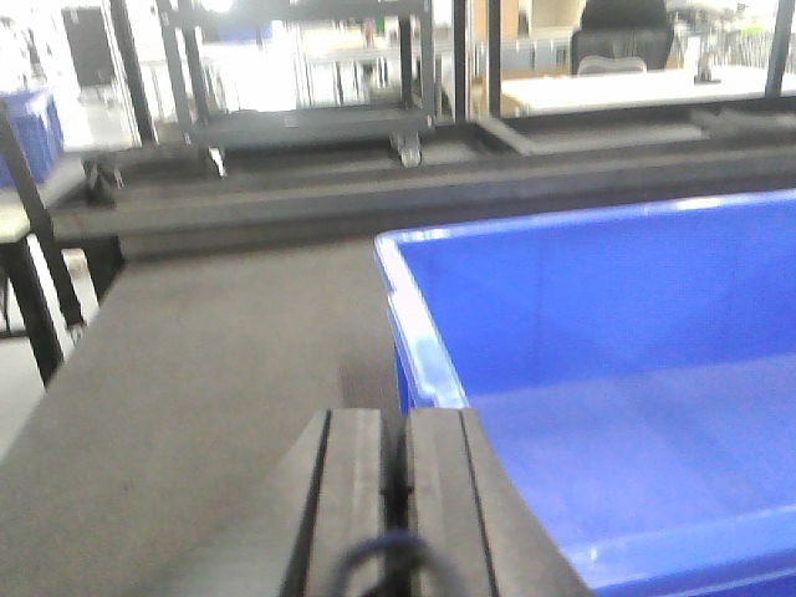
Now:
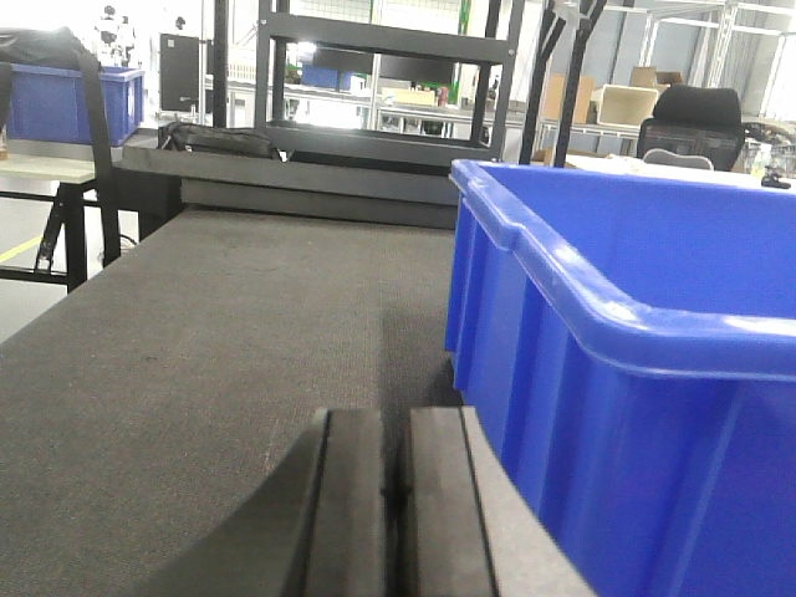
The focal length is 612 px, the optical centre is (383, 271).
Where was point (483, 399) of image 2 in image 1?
hidden
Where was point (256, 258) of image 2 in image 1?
[210, 318]
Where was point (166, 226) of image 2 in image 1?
[112, 294]
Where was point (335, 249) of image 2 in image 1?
[285, 288]
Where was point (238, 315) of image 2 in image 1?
[203, 405]
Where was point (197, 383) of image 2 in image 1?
[176, 510]
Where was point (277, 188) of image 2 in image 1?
[217, 226]
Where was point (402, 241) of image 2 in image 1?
[349, 262]
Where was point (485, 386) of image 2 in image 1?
hidden
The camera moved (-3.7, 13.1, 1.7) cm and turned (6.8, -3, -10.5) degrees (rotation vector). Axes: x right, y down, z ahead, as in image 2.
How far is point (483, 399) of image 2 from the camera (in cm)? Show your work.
Same point in image 1: hidden, so can't triangulate
Depth by eye ≈ 37.9 cm
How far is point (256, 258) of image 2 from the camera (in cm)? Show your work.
Same point in image 1: (210, 318)
Lens distortion: small
Corrected for the turn = (210, 318) rotated by (-6.8, 3, 10.5) degrees = (230, 361)
Parallax in y = 361 - 258 = 103 px
Pixels from centre = 361 - 271 = 90 px
Depth = (focal length · move down - pixels from centre · move ahead) / parallax = (612 · 13.1 - 90 · 1.7) / 103 = (8017.2 - 153) / 103 = 7864.2 / 103 = 76.4 cm
